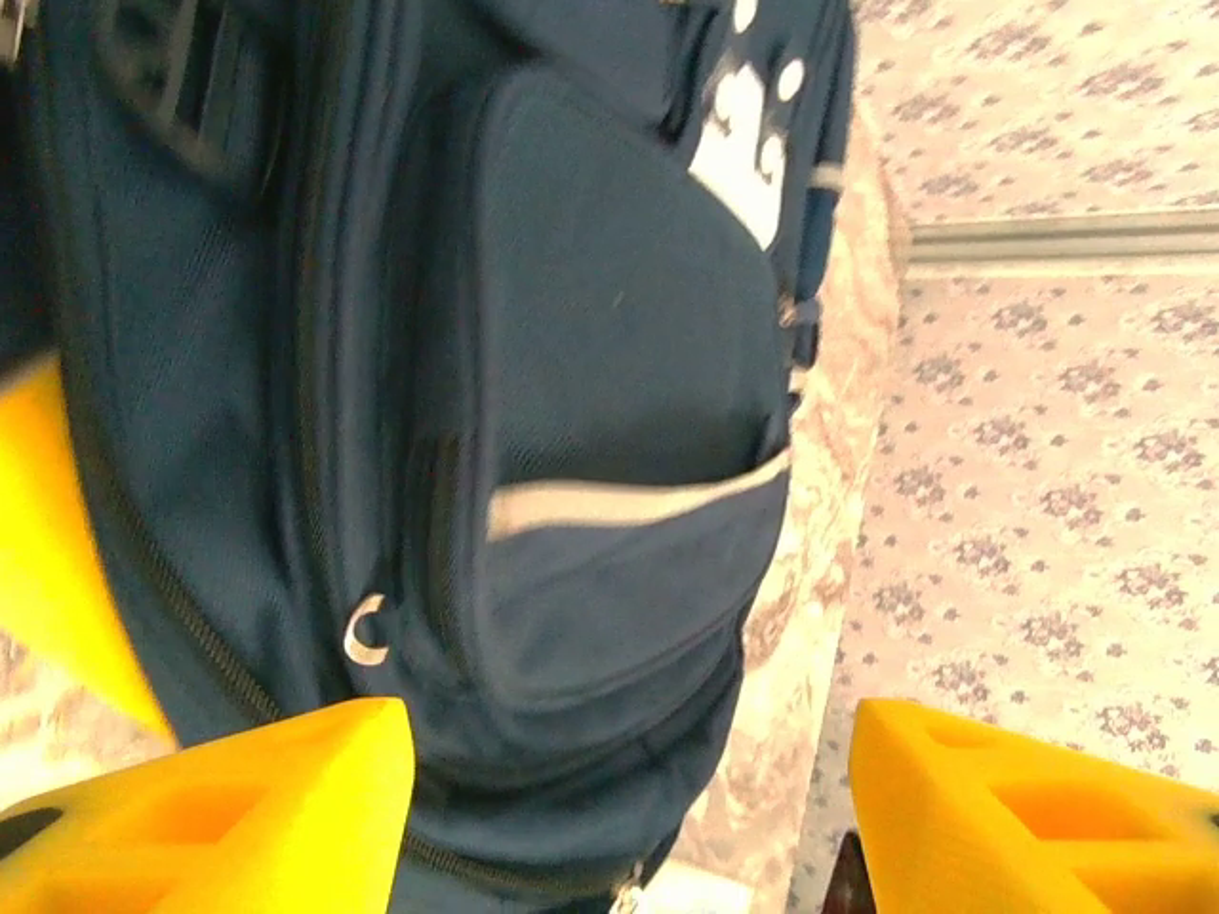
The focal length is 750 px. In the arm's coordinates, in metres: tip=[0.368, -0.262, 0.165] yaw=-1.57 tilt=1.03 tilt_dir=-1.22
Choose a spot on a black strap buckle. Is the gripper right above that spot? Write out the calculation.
Black strap buckle: pixel (193, 67)
Where the gripper would land: (205, 593)
Gap right in the image ≈ 0.005 m
Gap up in the image ≈ 0.099 m
Image right, in the arm's axes = (cos(yaw), sin(yaw)) = (cos(-1.57), sin(-1.57)) = (0.001, -1.000)
Image up, in the arm's axes = (-sin(yaw), cos(yaw)) = (1.000, 0.001)
Move = gap right × image right + gap up × image up = 0.005 × (0.001, -1.000) + 0.099 × (1.000, 0.001) = (0.099, -0.005) m
New position = tip + move = (0.368, -0.262) + (0.099, -0.005) = (0.467, -0.267) m
Length of the move = √(0.099² + (-0.005)²) = 0.099 m
Lined up (within 0.02 m)? 0.099 ≥ 0.02, so no
